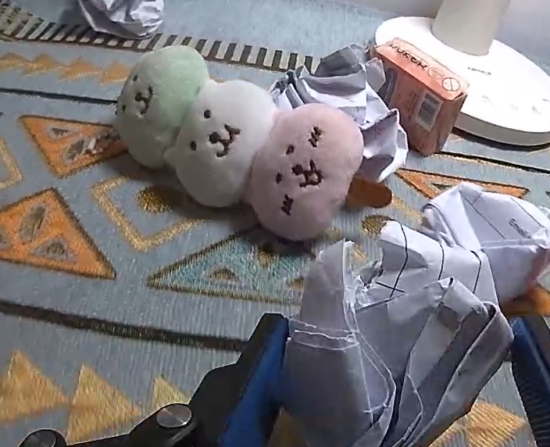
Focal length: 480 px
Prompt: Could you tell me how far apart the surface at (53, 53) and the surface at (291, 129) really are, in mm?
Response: About 186 mm apart.

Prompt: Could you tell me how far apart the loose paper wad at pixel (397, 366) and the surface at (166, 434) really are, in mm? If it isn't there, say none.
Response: About 46 mm.

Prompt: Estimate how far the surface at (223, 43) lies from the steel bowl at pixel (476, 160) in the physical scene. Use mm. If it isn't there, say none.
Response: none

